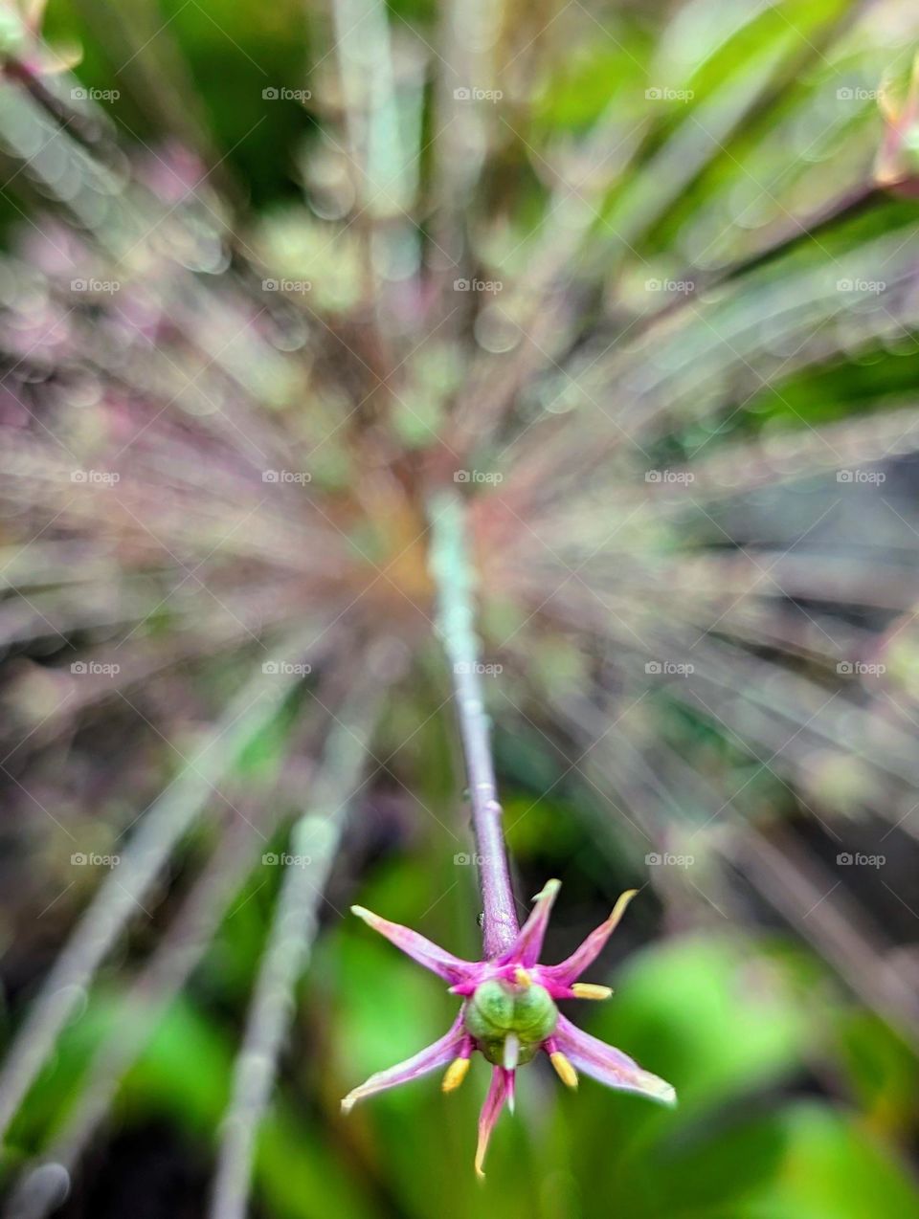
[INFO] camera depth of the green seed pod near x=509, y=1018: 0.07 m
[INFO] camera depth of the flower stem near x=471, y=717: 0.10 m
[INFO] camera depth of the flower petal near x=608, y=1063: 0.08 m
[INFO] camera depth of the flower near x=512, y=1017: 0.07 m
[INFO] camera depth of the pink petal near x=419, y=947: 0.08 m
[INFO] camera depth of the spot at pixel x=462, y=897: 0.15 m
